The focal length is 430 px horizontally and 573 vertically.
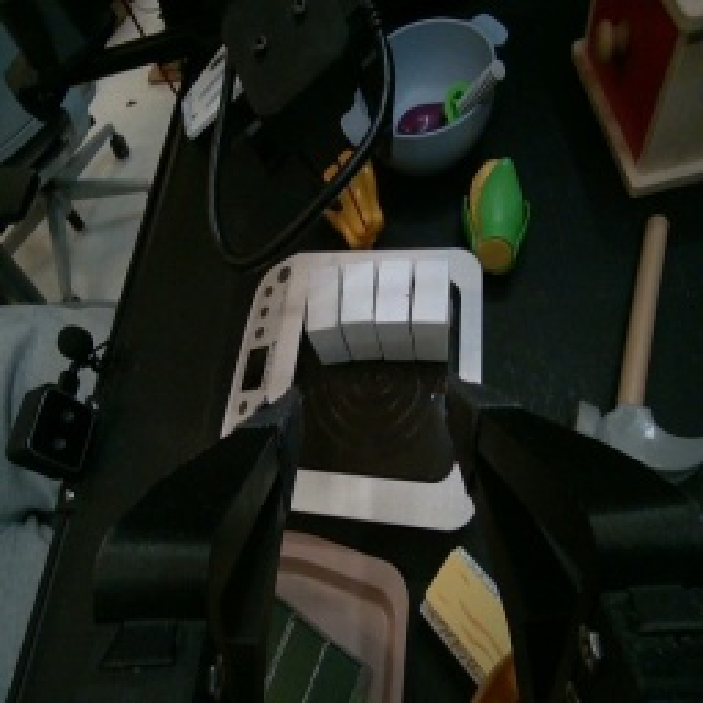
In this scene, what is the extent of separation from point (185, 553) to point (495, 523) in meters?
0.08

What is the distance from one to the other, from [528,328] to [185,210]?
0.32 metres

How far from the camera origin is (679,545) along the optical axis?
71 millimetres

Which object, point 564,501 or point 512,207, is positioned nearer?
point 564,501

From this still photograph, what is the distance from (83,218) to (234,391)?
132.6cm

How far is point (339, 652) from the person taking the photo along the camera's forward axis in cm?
20.5

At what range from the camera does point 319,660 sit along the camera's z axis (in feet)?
0.67

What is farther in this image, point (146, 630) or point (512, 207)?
point (512, 207)

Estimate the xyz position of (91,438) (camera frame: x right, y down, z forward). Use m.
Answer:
(-0.197, 0.050, 0.322)

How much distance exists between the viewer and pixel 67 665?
10.35 inches

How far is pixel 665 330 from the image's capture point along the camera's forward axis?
0.818ft

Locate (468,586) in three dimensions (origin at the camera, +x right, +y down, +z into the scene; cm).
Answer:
(5.5, 8.6, 20.7)

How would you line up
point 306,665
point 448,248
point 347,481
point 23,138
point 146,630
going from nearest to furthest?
point 146,630 < point 306,665 < point 347,481 < point 448,248 < point 23,138

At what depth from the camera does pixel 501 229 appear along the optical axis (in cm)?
27.0

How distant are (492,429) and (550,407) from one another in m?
0.16

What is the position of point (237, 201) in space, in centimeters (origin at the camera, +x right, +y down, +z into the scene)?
(-10.6, -10.1, 39.2)

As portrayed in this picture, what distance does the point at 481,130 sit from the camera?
12.48 inches

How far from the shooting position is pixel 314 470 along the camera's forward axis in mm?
253

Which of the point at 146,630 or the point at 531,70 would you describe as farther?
the point at 531,70

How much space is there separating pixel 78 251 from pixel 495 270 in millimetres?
1362

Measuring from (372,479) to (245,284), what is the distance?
0.562 ft

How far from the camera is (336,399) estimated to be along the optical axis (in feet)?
0.88

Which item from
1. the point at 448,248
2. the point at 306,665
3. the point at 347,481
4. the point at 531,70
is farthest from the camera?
the point at 531,70
